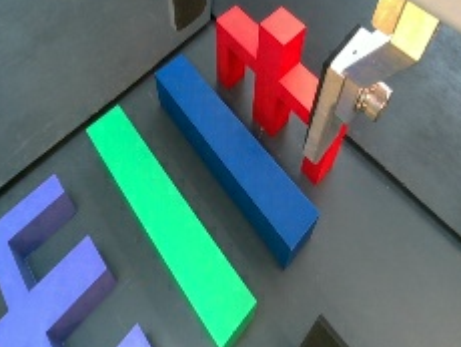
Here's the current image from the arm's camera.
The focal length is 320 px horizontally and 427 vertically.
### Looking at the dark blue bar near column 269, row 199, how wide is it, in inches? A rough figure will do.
2 inches

